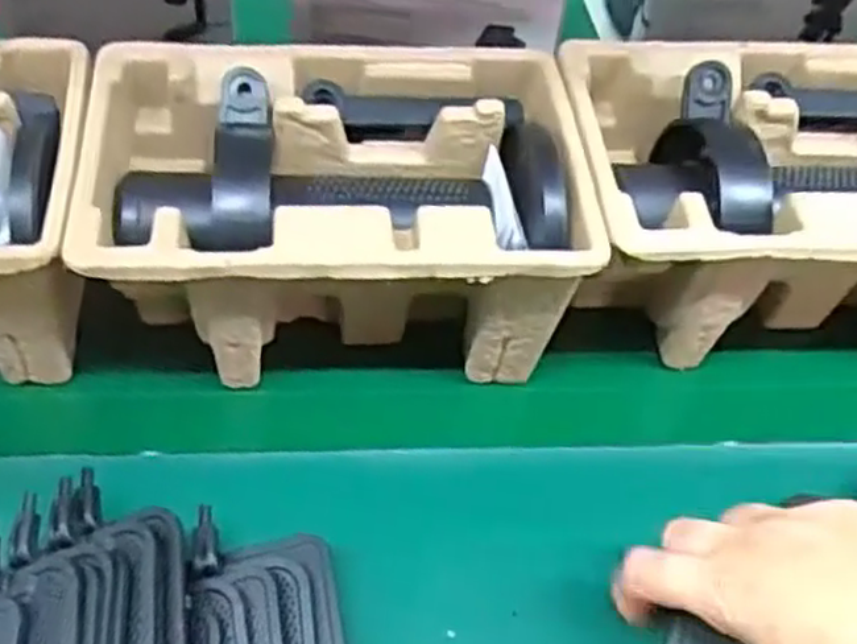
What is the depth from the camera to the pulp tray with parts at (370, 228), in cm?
46.4
